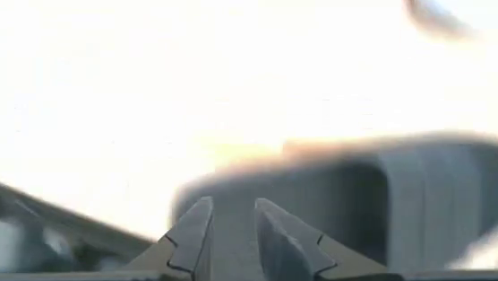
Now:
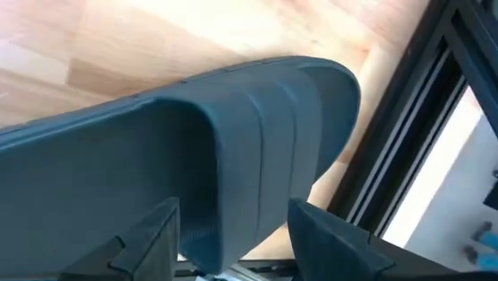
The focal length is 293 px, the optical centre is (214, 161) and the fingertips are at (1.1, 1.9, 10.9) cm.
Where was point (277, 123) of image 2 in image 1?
[439, 184]
